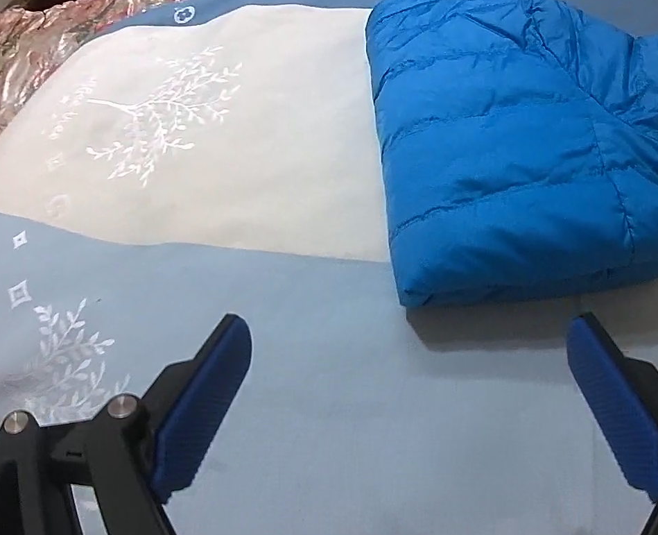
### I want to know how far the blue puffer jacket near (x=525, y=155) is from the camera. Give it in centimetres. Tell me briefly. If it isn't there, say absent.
Roughly 24.1 centimeters from the viewpoint.

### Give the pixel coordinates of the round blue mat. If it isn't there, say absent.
absent

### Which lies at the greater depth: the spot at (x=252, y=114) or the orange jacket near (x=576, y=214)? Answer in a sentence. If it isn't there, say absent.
absent

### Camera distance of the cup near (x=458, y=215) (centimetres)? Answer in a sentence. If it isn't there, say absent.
absent

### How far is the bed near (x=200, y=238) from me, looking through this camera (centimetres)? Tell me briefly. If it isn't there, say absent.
Depth: 35.1 centimeters.

